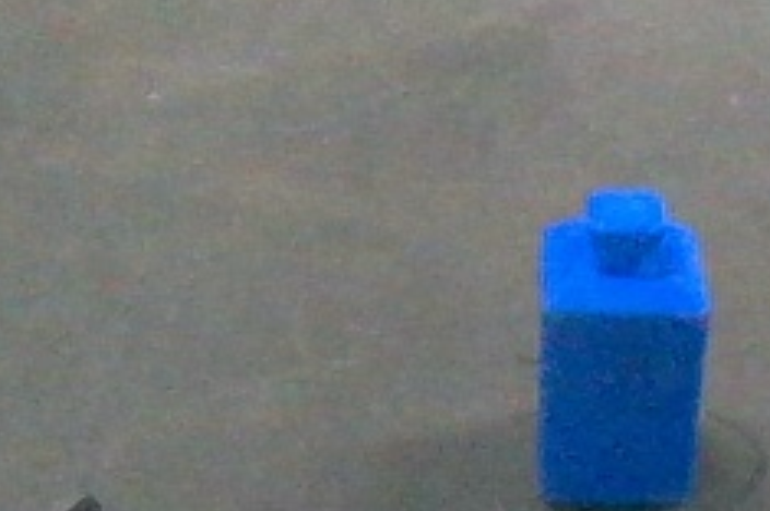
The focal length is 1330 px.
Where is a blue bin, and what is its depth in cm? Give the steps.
Location: (627, 293)
Endpoints: (620, 507), (628, 192)
Apparent size = √((628 − 620)² + (507 − 192)²) = 315 px
True size ≈ 9.5 cm
Depth = focal length × true size / apparent size = 1330 × 9.5 / 315 = 40.1 cm
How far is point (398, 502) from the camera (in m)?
0.400
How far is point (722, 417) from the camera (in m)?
0.437
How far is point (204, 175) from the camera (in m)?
0.585
